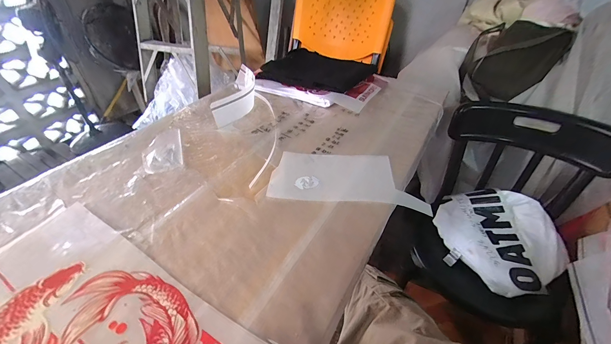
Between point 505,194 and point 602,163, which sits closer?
point 602,163

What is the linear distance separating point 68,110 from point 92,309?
2389mm

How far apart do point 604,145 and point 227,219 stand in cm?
88.3

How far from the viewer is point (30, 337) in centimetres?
28.8

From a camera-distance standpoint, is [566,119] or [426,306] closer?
[566,119]

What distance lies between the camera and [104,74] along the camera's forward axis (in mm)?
1944

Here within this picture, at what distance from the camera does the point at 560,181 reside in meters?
0.781

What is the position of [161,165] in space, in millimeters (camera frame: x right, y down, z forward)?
(-264, -13, 500)

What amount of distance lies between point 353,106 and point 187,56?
1.003m

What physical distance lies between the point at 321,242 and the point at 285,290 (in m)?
0.084

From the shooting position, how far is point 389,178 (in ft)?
1.547

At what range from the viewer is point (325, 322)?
29.8cm

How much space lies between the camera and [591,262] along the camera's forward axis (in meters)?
0.630

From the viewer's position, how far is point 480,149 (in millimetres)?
832

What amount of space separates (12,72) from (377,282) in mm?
2512

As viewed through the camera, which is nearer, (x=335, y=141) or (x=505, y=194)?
(x=335, y=141)

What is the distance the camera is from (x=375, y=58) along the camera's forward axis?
1.273m

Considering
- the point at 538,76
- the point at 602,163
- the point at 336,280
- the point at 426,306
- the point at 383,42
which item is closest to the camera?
the point at 336,280

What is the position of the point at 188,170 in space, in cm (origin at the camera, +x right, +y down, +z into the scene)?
(-21.4, -0.3, 49.7)

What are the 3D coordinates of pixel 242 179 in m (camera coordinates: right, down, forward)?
(-0.109, 0.013, 0.475)

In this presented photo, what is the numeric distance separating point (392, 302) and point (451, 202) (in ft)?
1.378

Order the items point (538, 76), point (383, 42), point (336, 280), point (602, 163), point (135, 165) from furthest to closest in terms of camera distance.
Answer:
point (383, 42), point (538, 76), point (602, 163), point (135, 165), point (336, 280)

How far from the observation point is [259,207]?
16.90 inches
